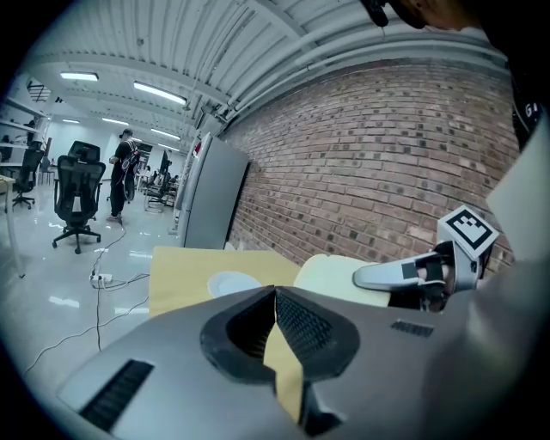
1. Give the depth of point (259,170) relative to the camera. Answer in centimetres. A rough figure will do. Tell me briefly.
Point (259,170) appears at a camera distance of 142 centimetres.
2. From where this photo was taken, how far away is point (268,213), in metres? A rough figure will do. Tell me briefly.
The z-distance from the camera to point (268,213) is 1.20 metres.
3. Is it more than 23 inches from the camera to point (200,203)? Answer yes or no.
yes
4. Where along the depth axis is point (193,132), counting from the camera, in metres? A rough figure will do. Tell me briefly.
The distance from the camera to point (193,132) is 3.62 metres.
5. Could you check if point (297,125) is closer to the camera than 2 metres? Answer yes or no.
yes
